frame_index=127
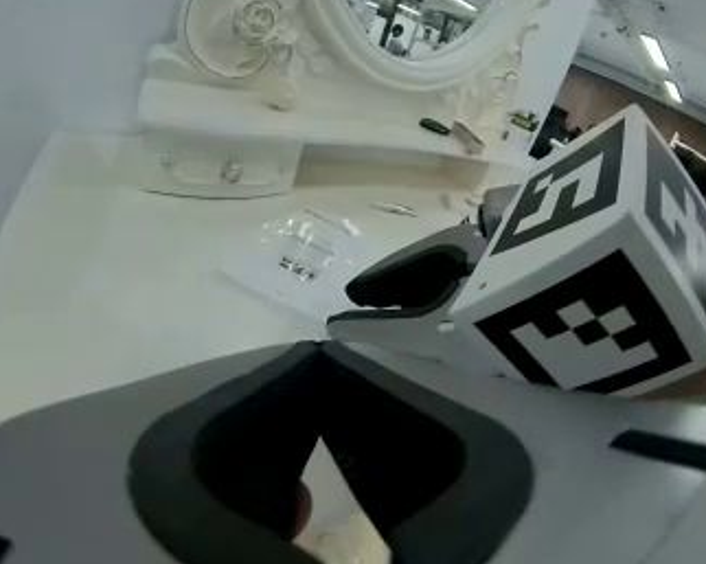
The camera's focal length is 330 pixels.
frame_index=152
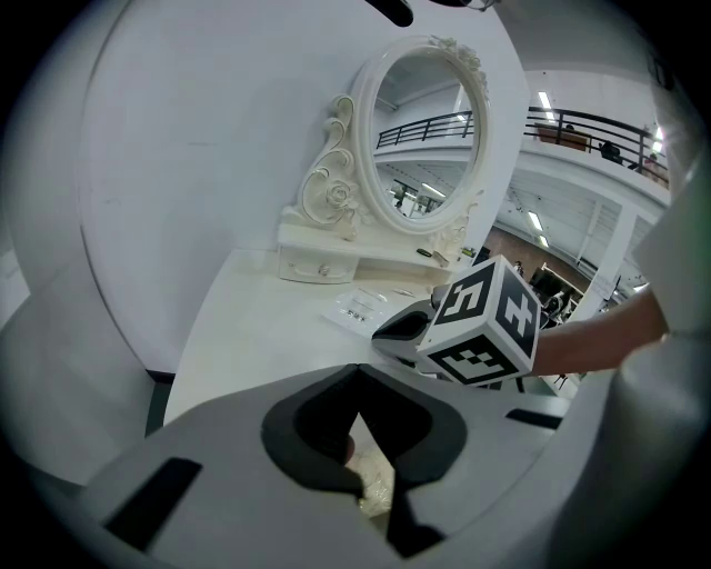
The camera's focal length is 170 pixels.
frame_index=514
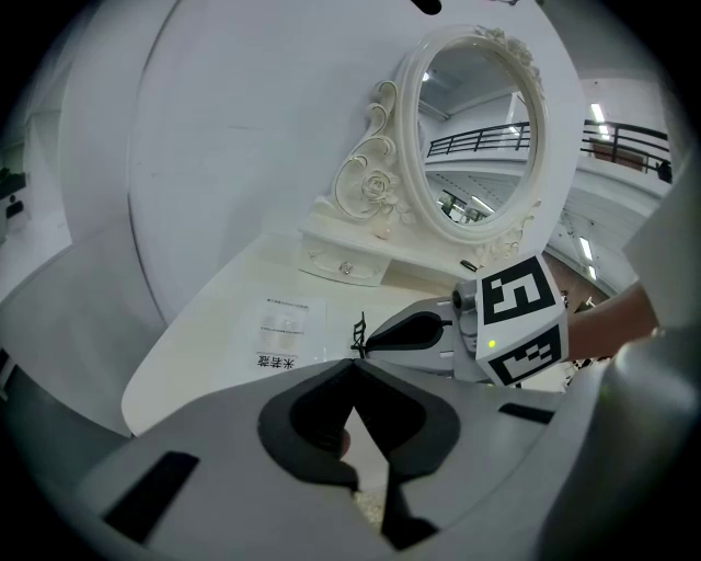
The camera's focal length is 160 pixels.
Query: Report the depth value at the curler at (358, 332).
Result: The camera is 221 millimeters from the curler at (358, 332).
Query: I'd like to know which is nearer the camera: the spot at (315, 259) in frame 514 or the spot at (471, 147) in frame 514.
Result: Going with the spot at (315, 259) in frame 514.
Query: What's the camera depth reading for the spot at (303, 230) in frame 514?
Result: The spot at (303, 230) in frame 514 sits about 264 millimeters away.
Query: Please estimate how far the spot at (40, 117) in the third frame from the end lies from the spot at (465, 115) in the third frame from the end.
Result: About 714 millimeters.
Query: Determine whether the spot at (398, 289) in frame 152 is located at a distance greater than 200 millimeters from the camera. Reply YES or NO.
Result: YES.
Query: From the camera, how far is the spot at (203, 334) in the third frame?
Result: Estimated at 145 millimeters.
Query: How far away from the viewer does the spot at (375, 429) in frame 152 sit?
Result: The camera is 82 millimeters from the spot at (375, 429) in frame 152.
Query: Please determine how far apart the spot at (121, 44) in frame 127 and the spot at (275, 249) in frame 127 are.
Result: About 314 millimeters apart.
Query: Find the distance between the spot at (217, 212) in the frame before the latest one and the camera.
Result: The camera is 328 millimeters from the spot at (217, 212) in the frame before the latest one.
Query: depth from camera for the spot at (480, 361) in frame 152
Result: Close to 96 millimeters.
